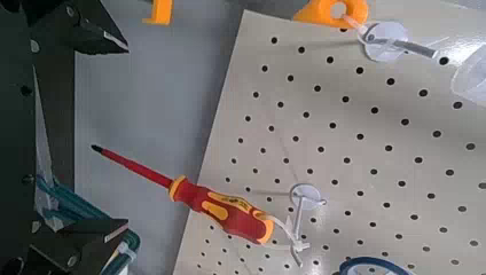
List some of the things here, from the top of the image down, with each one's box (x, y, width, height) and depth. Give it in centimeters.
- white pegboard: [174, 0, 312, 275], 24.7 cm
- red yellow screwdriver: [92, 146, 182, 98], 21.3 cm
- yellow plastic part: [168, 175, 18, 27], 22.8 cm
- white pegboard hook: [290, 183, 37, 84], 29.1 cm
- yellow plastic part: [202, 202, 26, 18], 21.7 cm
- yellow plastic part: [253, 211, 21, 33], 21.4 cm

